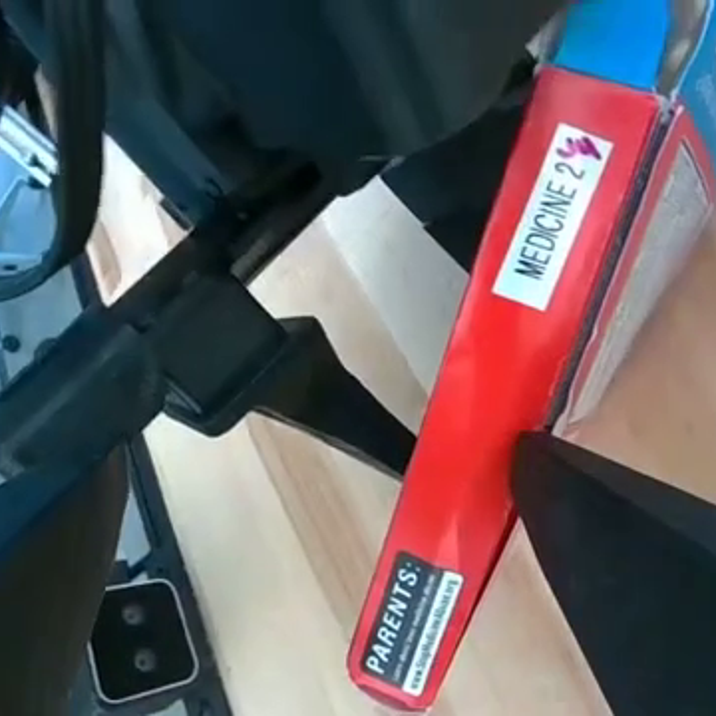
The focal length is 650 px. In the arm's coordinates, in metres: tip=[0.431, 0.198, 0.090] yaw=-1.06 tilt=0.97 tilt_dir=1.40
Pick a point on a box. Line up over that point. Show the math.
Box: at (659, 70)
Where the gripper would land: (589, 474)
Gap right in the picture ≈ 0.050 m
Gap up in the picture ≈ 0.057 m
Picture right, in the arm's axes = (cos(yaw), sin(yaw)) = (cos(-1.06), sin(-1.06)) = (0.489, -0.872)
Picture up, in the arm's axes = (-sin(yaw), cos(yaw)) = (0.872, 0.489)
Move = gap right × picture right + gap up × picture up = 0.050 × (0.489, -0.872) + 0.057 × (0.872, 0.489) = (0.074, -0.016) m
Goal = tip + move = (0.431, 0.198) + (0.074, -0.016) = (0.505, 0.182) m
Length of the move = √(0.074² + (-0.016)²) = 0.076 m
Already lined up (within 0.02 m)? 0.076 ≥ 0.02, so no
